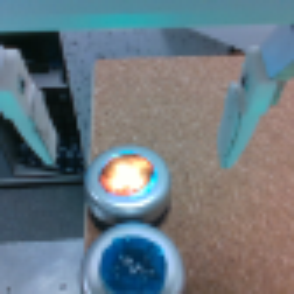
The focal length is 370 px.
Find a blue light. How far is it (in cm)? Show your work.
Position in the image: (134, 267)
Endpoints: (85, 259), (180, 259)
Size in the image = 180 - 85 = 95 px
Actual size ~ 6.0 cm
Distance from the camera = focal length * actual size / size in the image = 370 * 6.0 / 95 = 23.4 cm
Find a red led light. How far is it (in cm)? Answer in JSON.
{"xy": [127, 176], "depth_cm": 27.9}
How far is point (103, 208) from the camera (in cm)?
27.0
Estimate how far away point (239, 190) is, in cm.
32.2
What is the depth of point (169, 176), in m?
0.288
